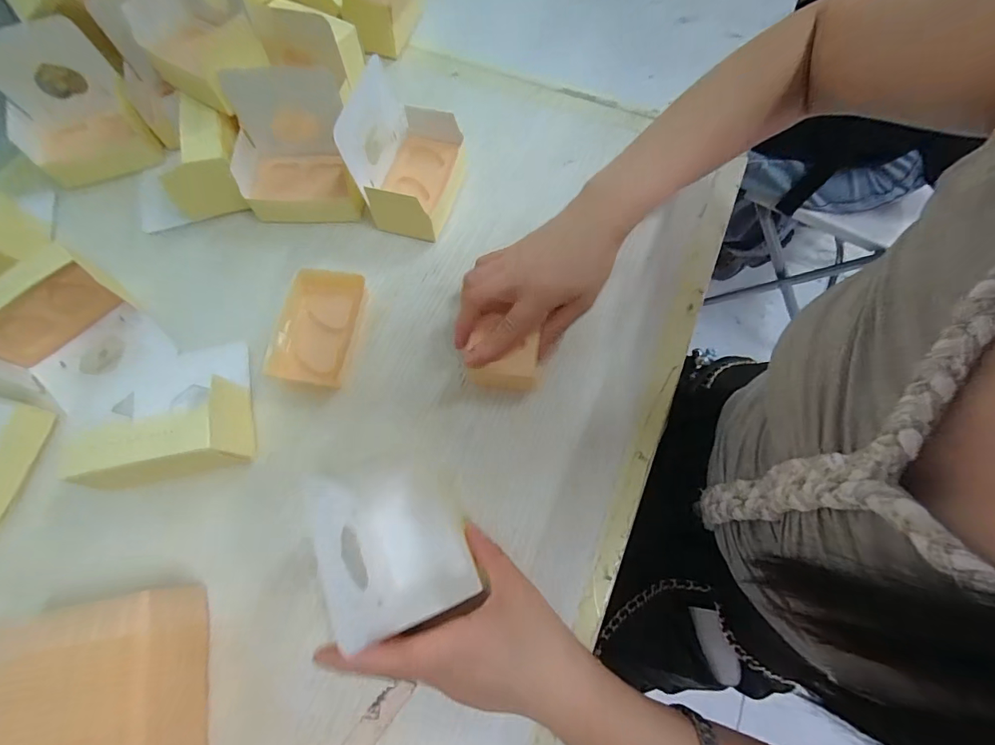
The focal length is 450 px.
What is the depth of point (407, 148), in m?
0.358
